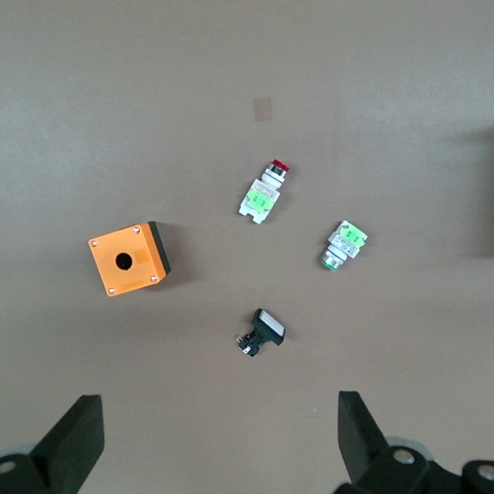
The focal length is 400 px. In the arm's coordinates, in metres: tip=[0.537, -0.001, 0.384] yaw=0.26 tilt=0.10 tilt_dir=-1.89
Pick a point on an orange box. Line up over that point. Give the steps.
Orange box: at (129, 254)
Going straight down, the gripper lands at: (256, 247)
Error right in the picture: about -0.155 m
Error up in the picture: about 0.003 m
Picture right, in the arm's axes = (cos(yaw), sin(yaw)) = (cos(0.26), sin(0.26)) = (0.966, 0.257)
Picture up, in the arm's axes = (-sin(yaw), cos(yaw)) = (-0.257, 0.966)
Move = error right * picture right + error up * picture up = -0.155 * (0.966, 0.257) + 0.003 * (-0.257, 0.966) = (-0.151, -0.037) m
Target = tip + move = (0.537, -0.001) + (-0.151, -0.037) = (0.386, -0.038) m
Length of the move = sqrt((-0.151)^2 + (-0.037)^2) = 0.155 m
Lined up to begin with (within 0.02 m)? 0.155 >= 0.02, so no
